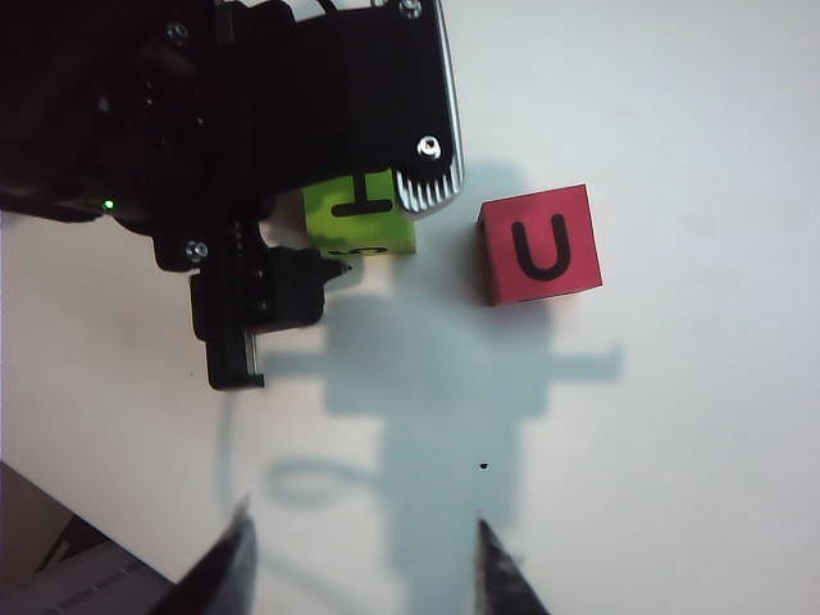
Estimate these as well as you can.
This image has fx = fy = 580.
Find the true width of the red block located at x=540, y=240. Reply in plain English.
A gripper closing on the red block located at x=540, y=240 needs an opening of about 5.2 cm.
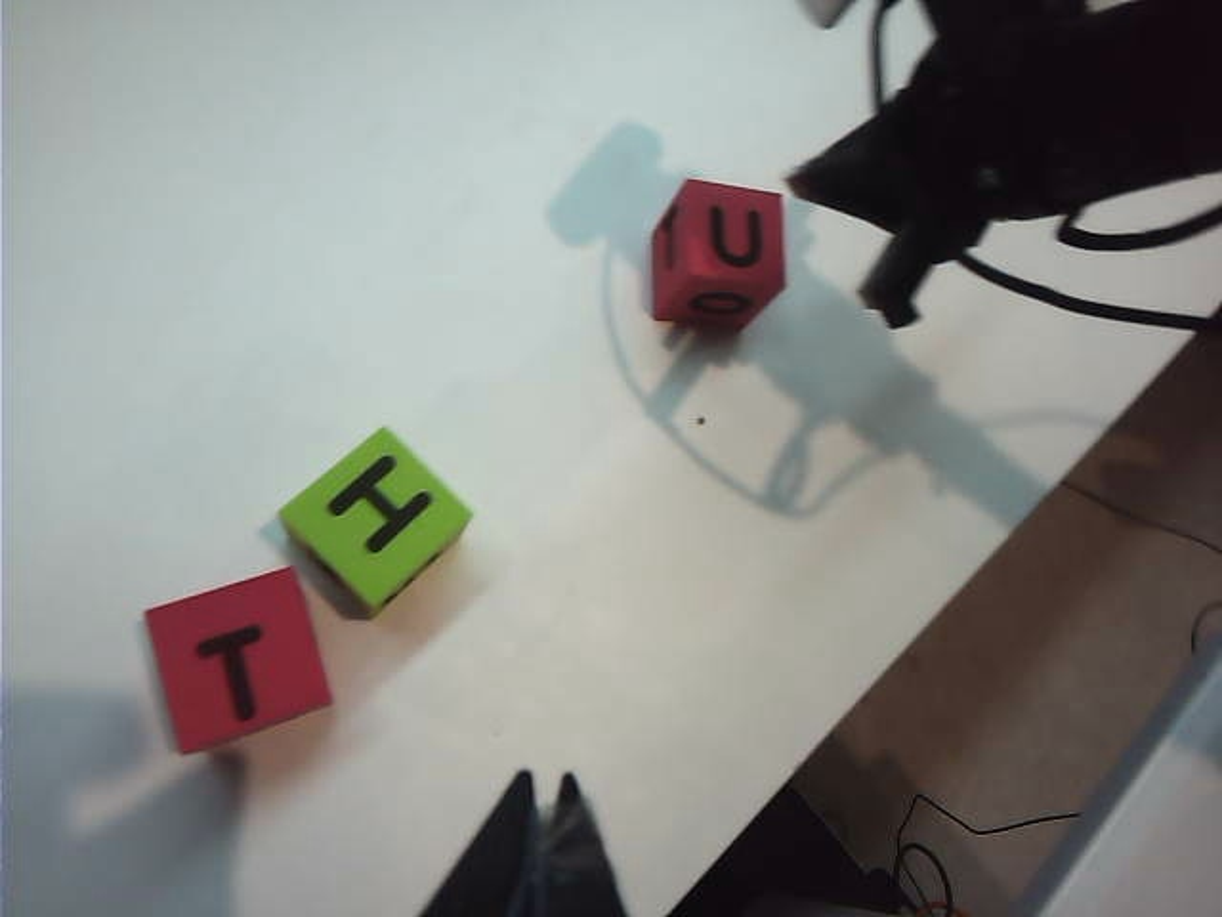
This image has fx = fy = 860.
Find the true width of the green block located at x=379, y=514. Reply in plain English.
A gripper closing on the green block located at x=379, y=514 needs an opening of about 5.2 cm.
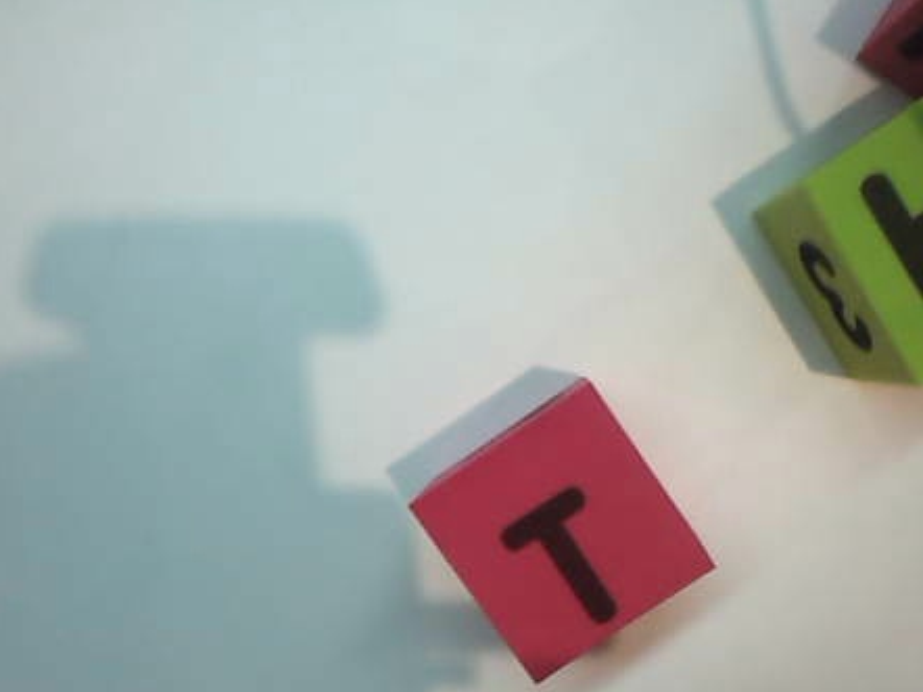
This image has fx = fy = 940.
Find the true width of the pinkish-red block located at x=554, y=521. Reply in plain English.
A gripper closing on the pinkish-red block located at x=554, y=521 needs an opening of about 4.9 cm.
